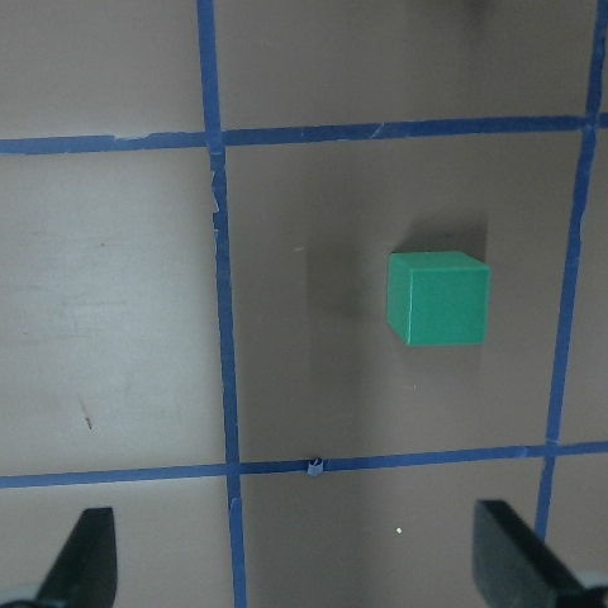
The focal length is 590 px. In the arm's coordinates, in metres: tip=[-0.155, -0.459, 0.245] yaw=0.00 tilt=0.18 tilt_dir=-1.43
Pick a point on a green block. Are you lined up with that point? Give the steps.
Green block: at (436, 290)
Going straight down, the gripper lands at: (252, 287)
Gap right in the image ≈ 0.112 m
Gap up in the image ≈ 0.007 m
Image right, in the arm's axes = (cos(yaw), sin(yaw)) = (cos(0.00), sin(0.00)) = (1.000, 0.000)
Image up, in the arm's axes = (-sin(yaw), cos(yaw)) = (0.000, 1.000)
Move = gap right * image right + gap up * image up = 0.112 * (1.000, 0.000) + 0.007 * (0.000, 1.000) = (0.112, 0.007) m
Target = tip + move = (-0.155, -0.459) + (0.112, 0.007) = (-0.043, -0.452) m
Distance to move = sqrt(0.112^2 + 0.007^2) = 0.112 m
Lined up (within 0.02 m)? 0.112 >= 0.02, so no
